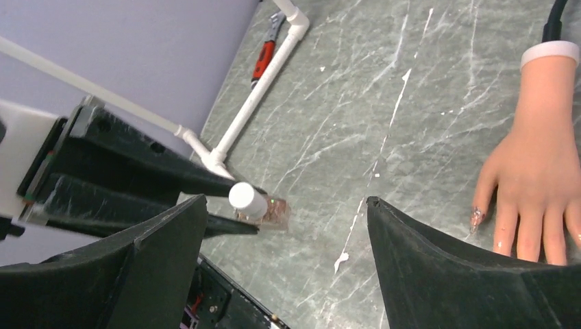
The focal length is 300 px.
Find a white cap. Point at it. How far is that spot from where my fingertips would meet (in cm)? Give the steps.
Where the fingertips would meet: pixel (284, 200), depth: about 14.9 cm
White cap: pixel (246, 200), depth: about 17.1 cm
Forward = object depth - fingertip depth = 17.1 - 14.9 = 2.2 cm
Right of the fingertips: about -2.2 cm
Down from the fingertips: about 0.3 cm
Straight-line distance = sqrt(forward^2 + right^2 + down^2) = sqrt(2.2^2 + (-2.2)^2 + 0.3^2) = 3.1 cm
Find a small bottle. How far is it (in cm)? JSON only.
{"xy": [263, 210], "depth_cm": 19.0}
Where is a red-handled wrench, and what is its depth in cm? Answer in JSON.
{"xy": [267, 51], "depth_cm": 69.6}
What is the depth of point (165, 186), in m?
0.218
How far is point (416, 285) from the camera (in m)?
0.085
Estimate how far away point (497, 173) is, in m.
0.319
